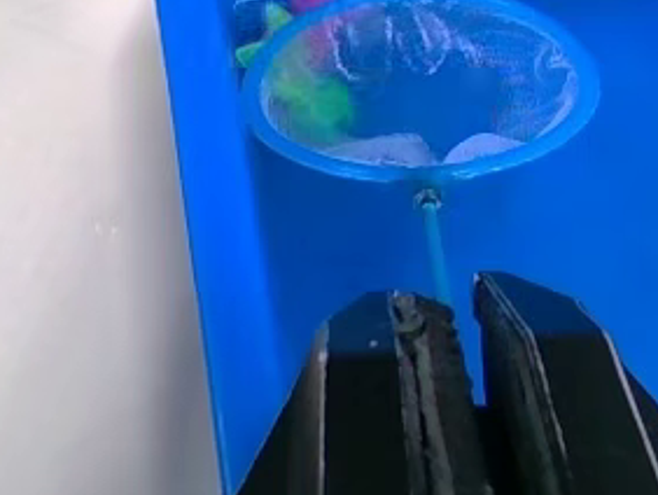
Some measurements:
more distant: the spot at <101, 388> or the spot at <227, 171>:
The spot at <101, 388>
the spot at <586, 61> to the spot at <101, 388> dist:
13 cm
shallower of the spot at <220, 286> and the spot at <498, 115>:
The spot at <220, 286>
